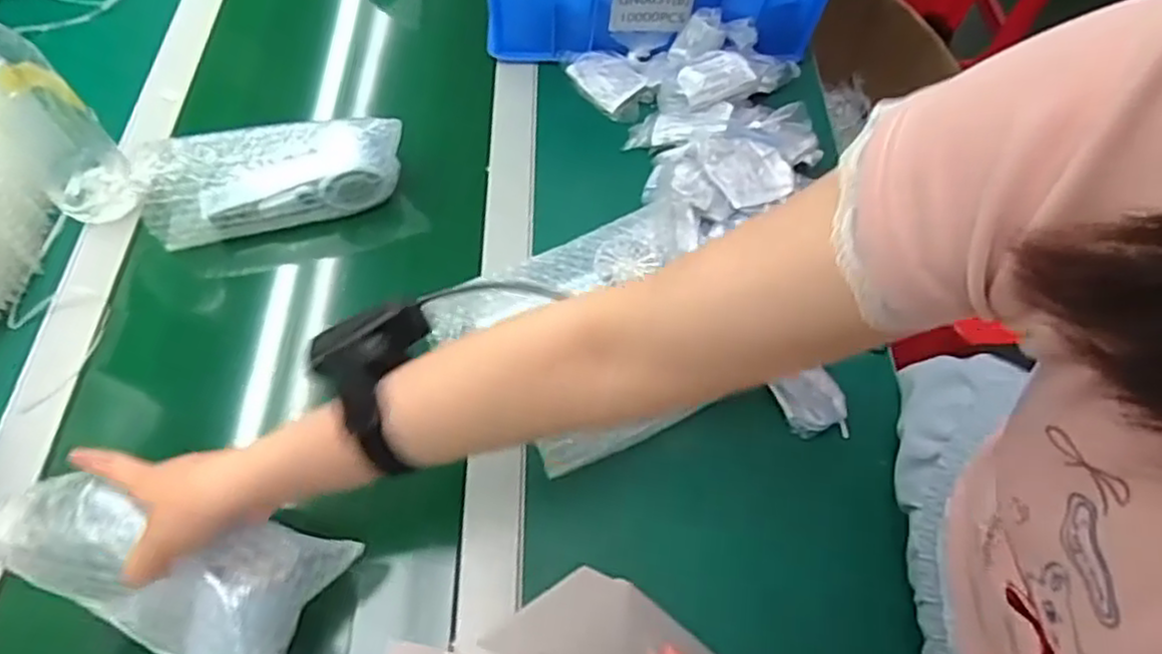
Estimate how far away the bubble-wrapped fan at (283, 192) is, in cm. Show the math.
Endpoints: (140, 201), (398, 157)
Physical size ≈ 22.5 cm
Size in pixels = sqrt((398 - 140)^2 + (201 - 157)^2) = 262 px
Focal length ≈ 700 px
Depth = focal length * physical size / size in pixels = 700 * 22.5 / 262 = 60.1 cm
